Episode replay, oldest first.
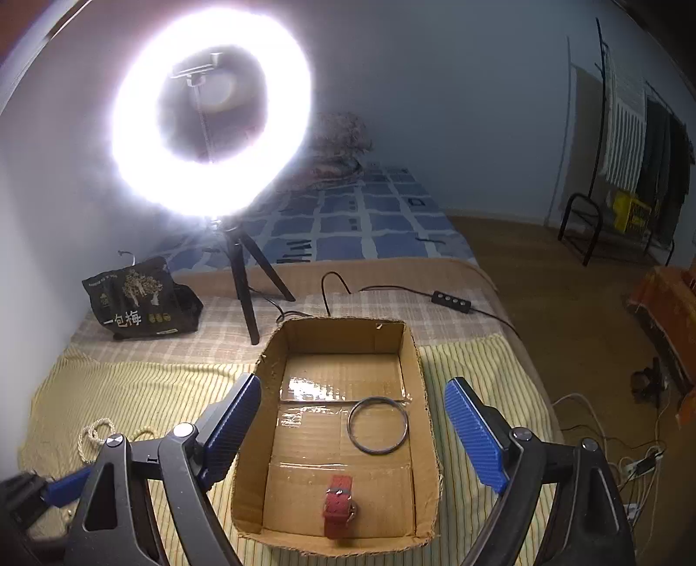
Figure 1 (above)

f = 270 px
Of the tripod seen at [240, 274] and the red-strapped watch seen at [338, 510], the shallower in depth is the red-strapped watch.
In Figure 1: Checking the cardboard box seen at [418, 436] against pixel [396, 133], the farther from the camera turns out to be pixel [396, 133].
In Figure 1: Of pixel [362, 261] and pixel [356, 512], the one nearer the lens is pixel [356, 512].
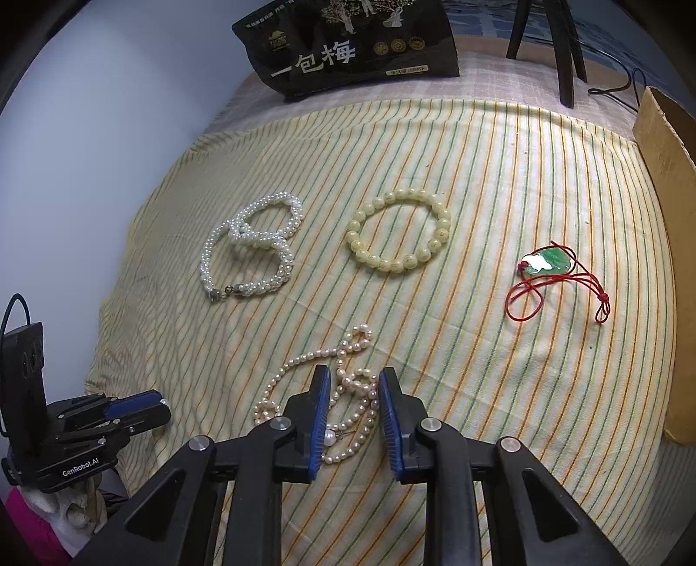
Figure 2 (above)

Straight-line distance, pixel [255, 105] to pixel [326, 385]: 43 centimeters.
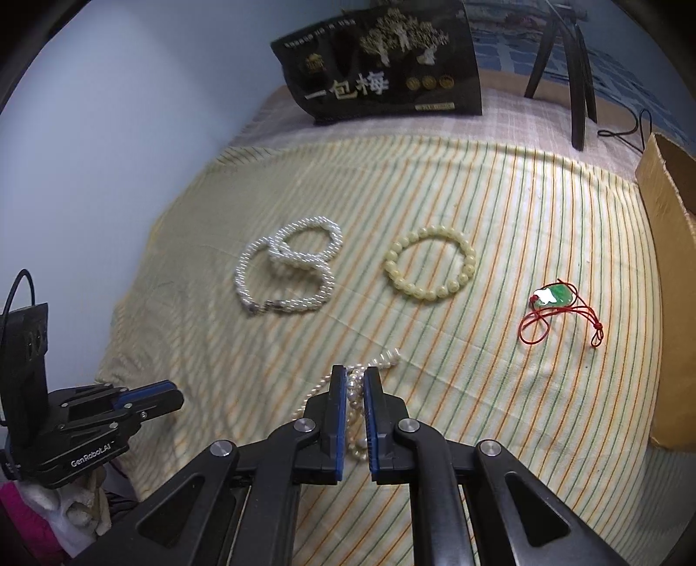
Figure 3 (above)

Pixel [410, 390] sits 15 centimeters from the camera.
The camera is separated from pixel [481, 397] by 13 centimeters.
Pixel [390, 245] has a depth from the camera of 19 centimeters.
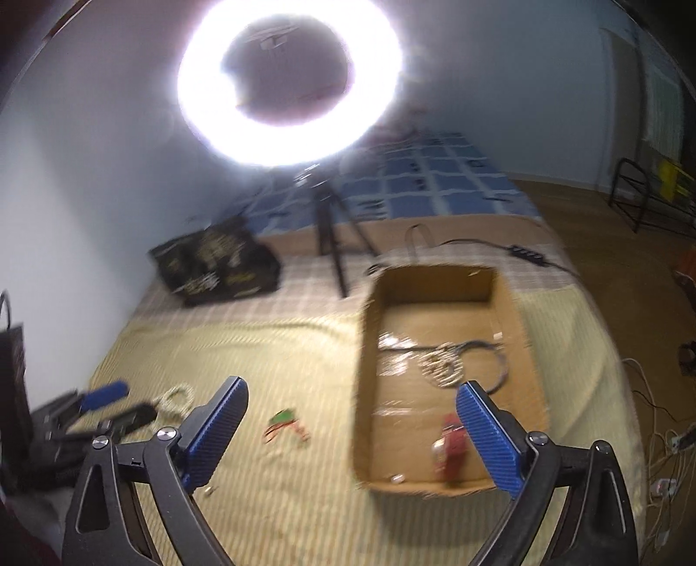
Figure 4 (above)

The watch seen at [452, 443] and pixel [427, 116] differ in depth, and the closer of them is the watch seen at [452, 443].
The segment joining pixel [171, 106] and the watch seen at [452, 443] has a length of 107 centimeters.
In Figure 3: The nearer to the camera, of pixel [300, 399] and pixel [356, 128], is pixel [300, 399].
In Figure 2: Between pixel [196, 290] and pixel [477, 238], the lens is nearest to pixel [477, 238].
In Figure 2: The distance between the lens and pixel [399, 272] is 14 centimeters.
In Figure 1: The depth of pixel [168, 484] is 5 centimeters.
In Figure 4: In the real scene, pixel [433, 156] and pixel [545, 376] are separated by 93 centimeters, point to point.
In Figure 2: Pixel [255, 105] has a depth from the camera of 32 centimeters.
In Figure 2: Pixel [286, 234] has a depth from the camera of 18 centimeters.
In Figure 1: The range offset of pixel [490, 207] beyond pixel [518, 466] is 153 centimeters.
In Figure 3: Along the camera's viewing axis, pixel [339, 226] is 22 centimeters out.
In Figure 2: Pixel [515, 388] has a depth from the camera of 10 centimeters.
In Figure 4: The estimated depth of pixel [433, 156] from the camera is 90 centimeters.
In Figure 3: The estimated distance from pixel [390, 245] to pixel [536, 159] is 17 centimeters.
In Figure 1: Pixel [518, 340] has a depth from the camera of 39 centimeters.
